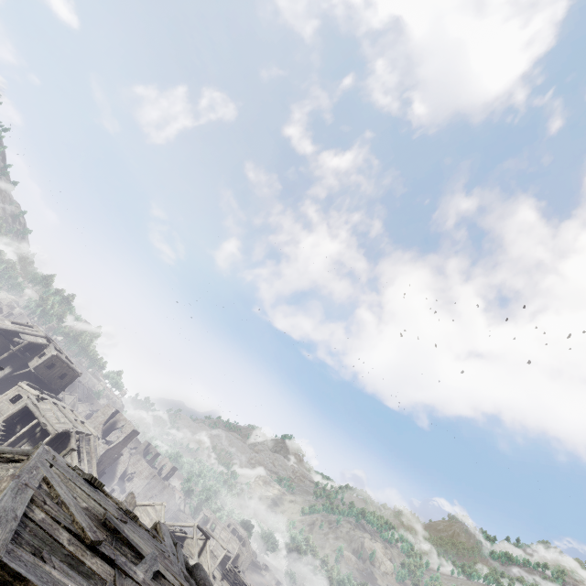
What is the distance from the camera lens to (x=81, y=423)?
35094mm

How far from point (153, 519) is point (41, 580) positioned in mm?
35909

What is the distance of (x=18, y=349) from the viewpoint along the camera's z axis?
36.8 meters

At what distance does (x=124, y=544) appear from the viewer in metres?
6.51

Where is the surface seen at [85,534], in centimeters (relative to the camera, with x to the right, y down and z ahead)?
(-381, 443, 538)

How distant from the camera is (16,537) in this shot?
433 centimetres

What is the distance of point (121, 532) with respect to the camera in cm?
654

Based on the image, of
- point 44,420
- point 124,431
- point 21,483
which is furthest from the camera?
point 124,431

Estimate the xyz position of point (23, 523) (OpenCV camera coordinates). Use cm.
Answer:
(-428, 366, 465)

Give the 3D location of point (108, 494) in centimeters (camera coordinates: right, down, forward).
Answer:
(-544, 595, 863)

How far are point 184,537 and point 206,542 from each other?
134 inches

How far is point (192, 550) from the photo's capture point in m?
39.7

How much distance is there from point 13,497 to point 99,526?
2.44 meters

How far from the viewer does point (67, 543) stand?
5.04m

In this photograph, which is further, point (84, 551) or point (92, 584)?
point (84, 551)

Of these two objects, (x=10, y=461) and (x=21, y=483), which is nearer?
(x=21, y=483)

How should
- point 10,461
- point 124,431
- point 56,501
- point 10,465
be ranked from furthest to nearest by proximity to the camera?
1. point 124,431
2. point 10,461
3. point 10,465
4. point 56,501

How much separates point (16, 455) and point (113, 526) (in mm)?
2952

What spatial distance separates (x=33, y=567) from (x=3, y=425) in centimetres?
3647

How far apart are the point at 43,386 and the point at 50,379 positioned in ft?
4.57

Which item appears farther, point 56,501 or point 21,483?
point 56,501

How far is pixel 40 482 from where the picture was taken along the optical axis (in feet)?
19.4

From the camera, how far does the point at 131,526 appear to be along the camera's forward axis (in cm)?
745
